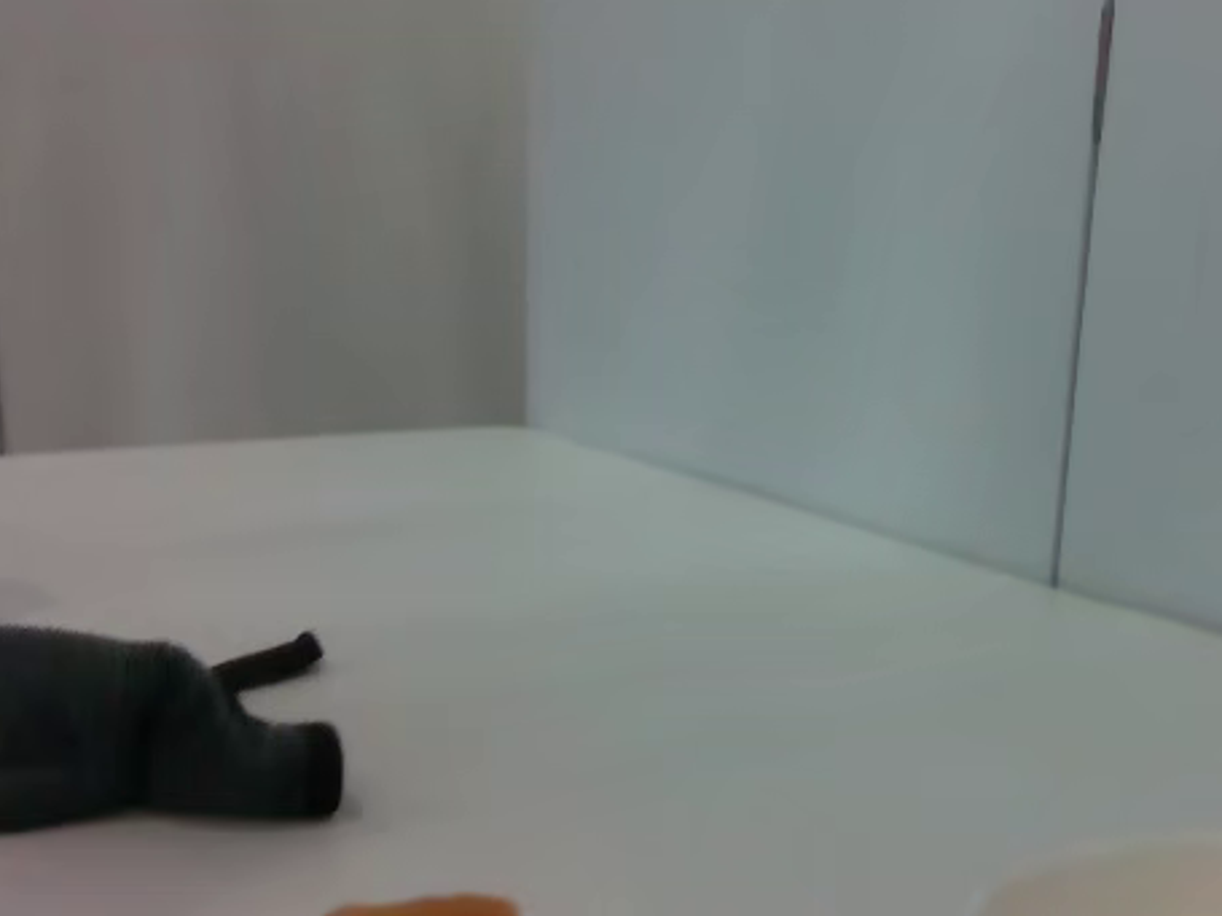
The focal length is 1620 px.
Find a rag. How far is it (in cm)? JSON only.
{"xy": [135, 726], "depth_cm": 37.1}
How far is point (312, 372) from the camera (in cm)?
141.9
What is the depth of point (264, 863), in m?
0.362
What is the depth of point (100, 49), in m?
1.521
